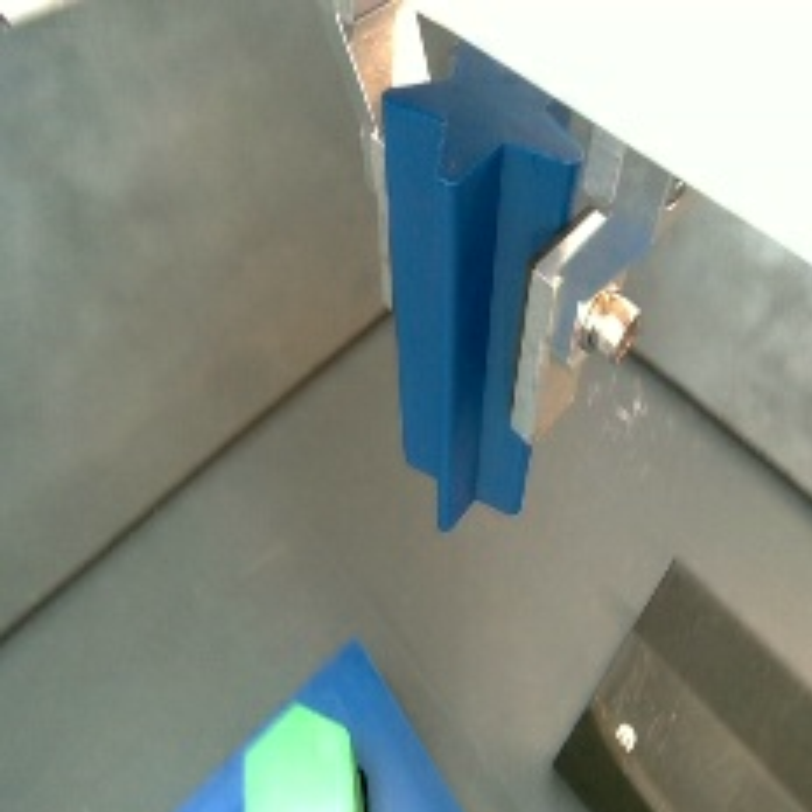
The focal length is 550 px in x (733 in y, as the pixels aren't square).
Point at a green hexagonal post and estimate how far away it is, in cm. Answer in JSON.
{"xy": [302, 799], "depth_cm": 18.6}
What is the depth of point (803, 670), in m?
0.319
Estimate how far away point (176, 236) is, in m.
0.342
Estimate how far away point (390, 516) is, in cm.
35.4
